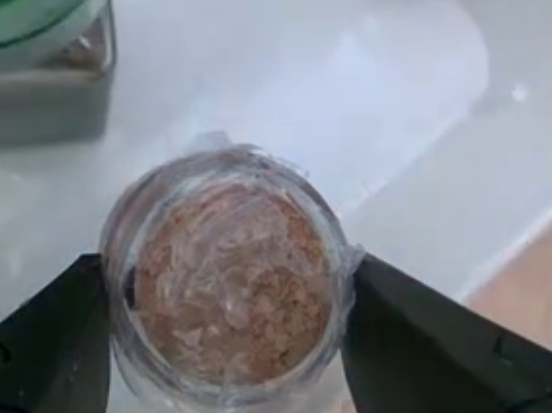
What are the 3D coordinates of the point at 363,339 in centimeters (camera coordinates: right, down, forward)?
(1.2, 1.9, 9.6)

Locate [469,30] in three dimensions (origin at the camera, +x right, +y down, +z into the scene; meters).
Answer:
(0.063, -0.059, 0.223)

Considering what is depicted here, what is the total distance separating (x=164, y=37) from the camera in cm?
19.3

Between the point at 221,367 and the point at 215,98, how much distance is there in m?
0.121

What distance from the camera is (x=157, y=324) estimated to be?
89mm

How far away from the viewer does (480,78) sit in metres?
0.224

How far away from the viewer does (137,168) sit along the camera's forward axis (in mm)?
188

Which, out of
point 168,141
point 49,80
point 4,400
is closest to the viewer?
point 4,400

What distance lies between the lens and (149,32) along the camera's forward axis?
0.191 meters

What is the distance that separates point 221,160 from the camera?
95mm

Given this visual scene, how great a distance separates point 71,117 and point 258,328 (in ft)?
0.255

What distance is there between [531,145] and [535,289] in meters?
0.076

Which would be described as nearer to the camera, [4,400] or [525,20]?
[4,400]

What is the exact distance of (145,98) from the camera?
0.190m

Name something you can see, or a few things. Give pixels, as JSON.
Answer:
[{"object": "small clear spice jar", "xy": [219, 281]}]

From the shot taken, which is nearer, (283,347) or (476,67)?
(283,347)

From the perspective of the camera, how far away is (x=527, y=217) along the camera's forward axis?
0.136m

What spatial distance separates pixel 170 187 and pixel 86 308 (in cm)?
2.1
